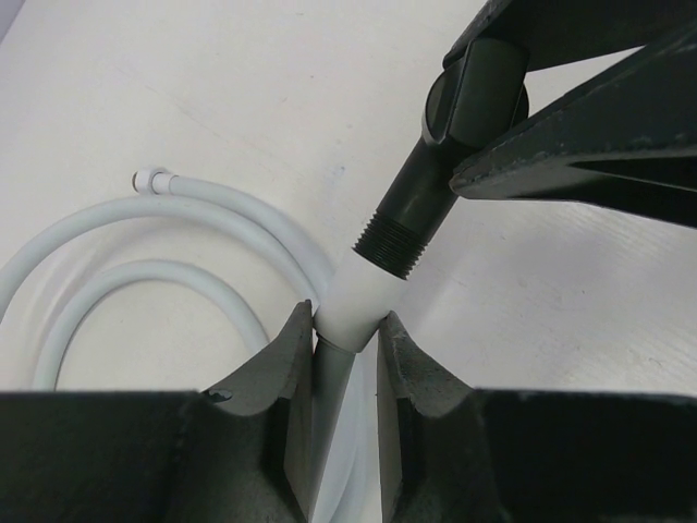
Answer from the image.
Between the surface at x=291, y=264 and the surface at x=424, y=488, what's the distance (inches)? about 8.2 in
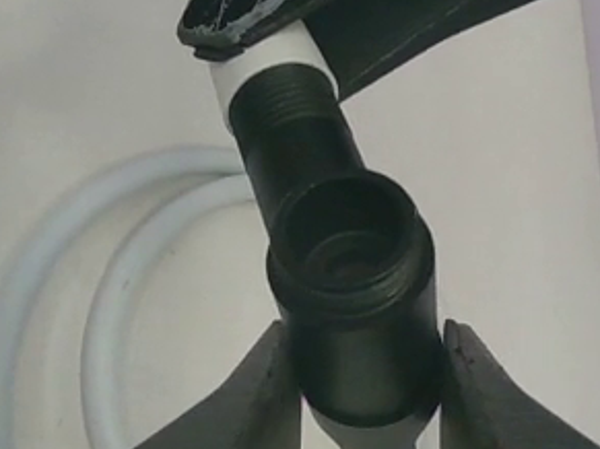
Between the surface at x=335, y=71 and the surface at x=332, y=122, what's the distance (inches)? about 1.1 in
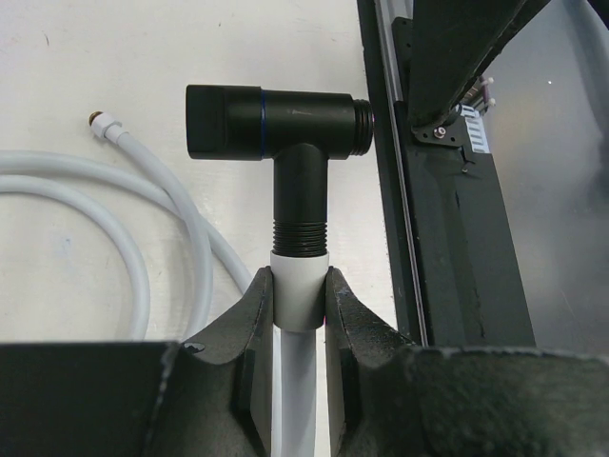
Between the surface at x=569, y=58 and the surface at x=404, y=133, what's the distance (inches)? about 15.5 in
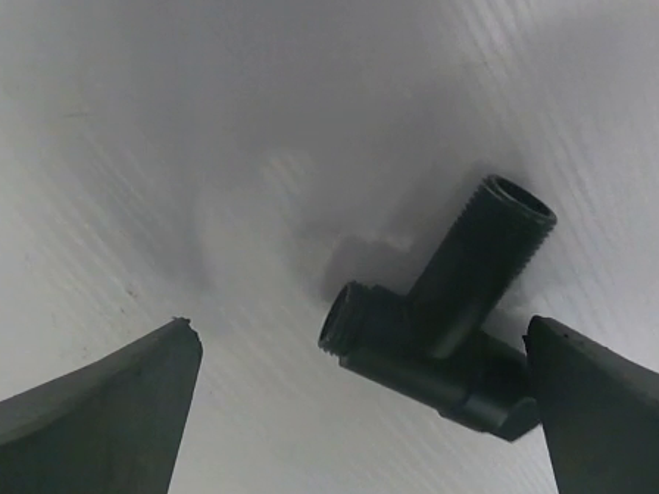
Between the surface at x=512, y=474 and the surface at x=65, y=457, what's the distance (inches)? about 6.3 in
